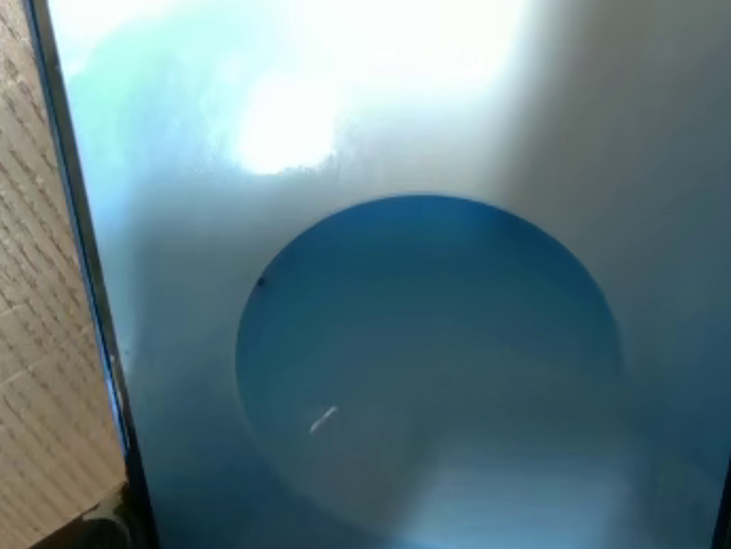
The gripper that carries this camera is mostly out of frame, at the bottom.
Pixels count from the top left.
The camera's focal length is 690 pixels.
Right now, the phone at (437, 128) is 57 mm from the gripper tips.
